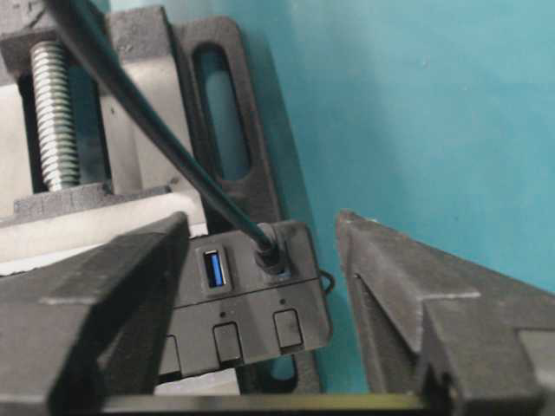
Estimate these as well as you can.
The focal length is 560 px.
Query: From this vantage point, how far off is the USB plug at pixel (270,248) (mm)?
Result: The depth is 163 mm.
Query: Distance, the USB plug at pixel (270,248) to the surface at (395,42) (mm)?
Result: Around 162 mm.
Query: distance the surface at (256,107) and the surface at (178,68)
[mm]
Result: approx 39 mm
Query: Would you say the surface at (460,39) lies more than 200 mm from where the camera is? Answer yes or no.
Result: Yes.
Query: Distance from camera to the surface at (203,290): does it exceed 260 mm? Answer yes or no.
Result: No.
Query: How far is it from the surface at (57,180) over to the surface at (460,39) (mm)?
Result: My estimate is 202 mm.
